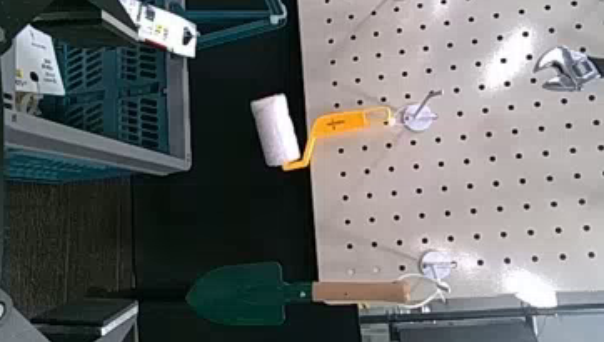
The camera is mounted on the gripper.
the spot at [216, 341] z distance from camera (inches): 17.6
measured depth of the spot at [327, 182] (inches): 17.4
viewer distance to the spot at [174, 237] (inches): 18.9
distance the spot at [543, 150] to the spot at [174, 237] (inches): 18.2
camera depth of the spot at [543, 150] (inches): 15.7
